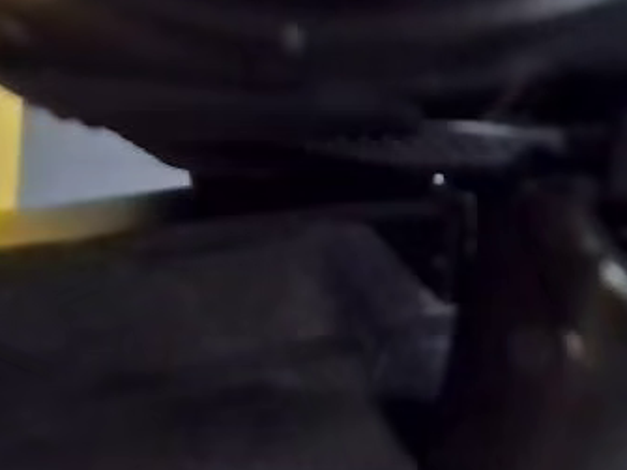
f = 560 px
Query: Estimate the distance from the camera to the spot at (145, 92).
(a) 0.028m (b) 0.054m (c) 0.014m (d) 0.007m
Result: (b)
Query: Camera distance of the spot at (524, 455)?
(a) 0.098m (b) 0.165m (c) 0.059m
Result: (c)
Query: Which object has the greater depth, the spot at (384, 321) or the spot at (405, 126)?
(a) the spot at (405, 126) (b) the spot at (384, 321)
Result: (b)
Query: Estimate the distance that separates the spot at (620, 274) and the spot at (105, 315).
(a) 0.106m (b) 0.066m (c) 0.041m (d) 0.026m
Result: (b)
Query: how much farther is the spot at (105, 315) compared to the spot at (620, 274)
(a) 0.016m (b) 0.063m (c) 0.124m (d) 0.032m
Result: (d)
Query: Kindly provide the distance between the spot at (524, 455) and the spot at (145, 92).
(a) 0.237m (b) 0.088m (c) 0.054m (d) 0.144m
Result: (c)
Query: How far is the spot at (384, 321) away from the spot at (349, 429)?
(a) 0.194m (b) 0.020m (c) 0.043m (d) 0.091m
Result: (b)
